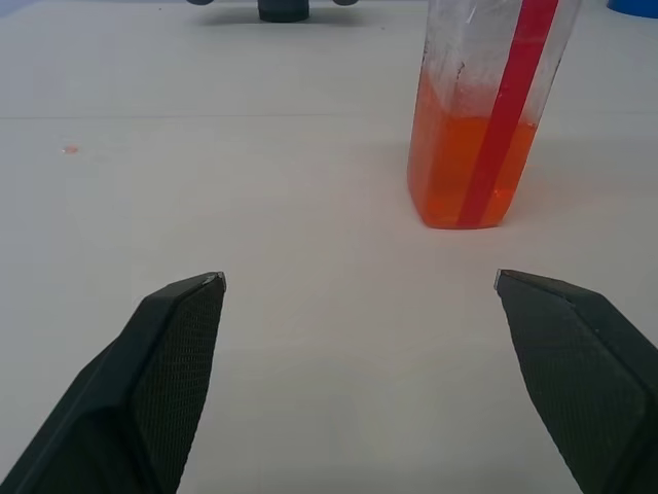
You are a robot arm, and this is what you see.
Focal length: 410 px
With the surface at (106, 371) as zero, what's the depth of the surface at (521, 351) in centimetres? Round it. Tell me briefly.
Answer:
Roughly 3 centimeters.
With the surface at (556, 66) as zero, what's the depth of the surface at (540, 222) in centimetres? Round it. Tell me briefly.
Answer:
Roughly 4 centimeters.
With the surface at (588, 291) as zero, what's the depth of the surface at (374, 433) in centimetres? Round it. Tell me briefly.
Answer:
Roughly 3 centimeters.
What's the distance to the surface at (501, 183) from the camera position in centimetres? Round it. Tell me briefly.
Answer:
About 18 centimeters from the camera.
distance from the surface at (521, 351) to the surface at (374, 433) in centimetres? Round it. Tell me briefly.
Answer:
5 centimeters or so.
